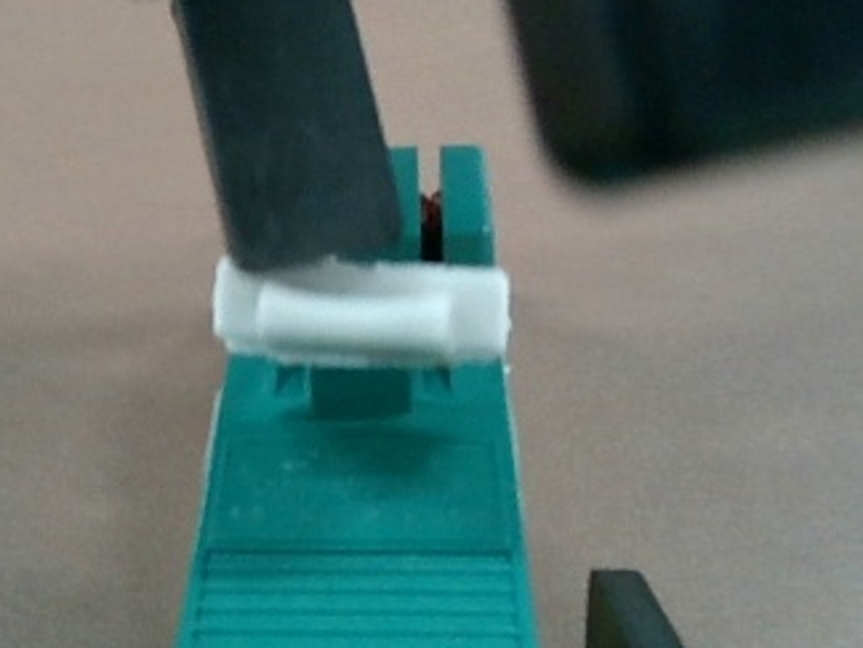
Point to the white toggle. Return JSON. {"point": [363, 316]}
